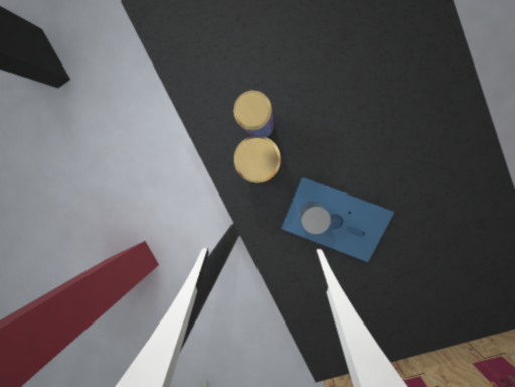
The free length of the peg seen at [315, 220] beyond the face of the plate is 51 mm.
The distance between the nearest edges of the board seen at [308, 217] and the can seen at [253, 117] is 110 mm.
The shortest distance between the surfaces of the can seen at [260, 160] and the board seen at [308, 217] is 54 mm.
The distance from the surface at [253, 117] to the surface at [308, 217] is 202 mm.
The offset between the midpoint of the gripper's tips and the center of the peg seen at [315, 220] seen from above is 94 mm.
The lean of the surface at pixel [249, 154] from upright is 90 deg.
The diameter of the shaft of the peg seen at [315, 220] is 53 mm.
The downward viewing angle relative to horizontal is 78 deg.
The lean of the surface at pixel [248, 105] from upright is 90 deg.
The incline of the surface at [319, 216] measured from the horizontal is 0 deg.
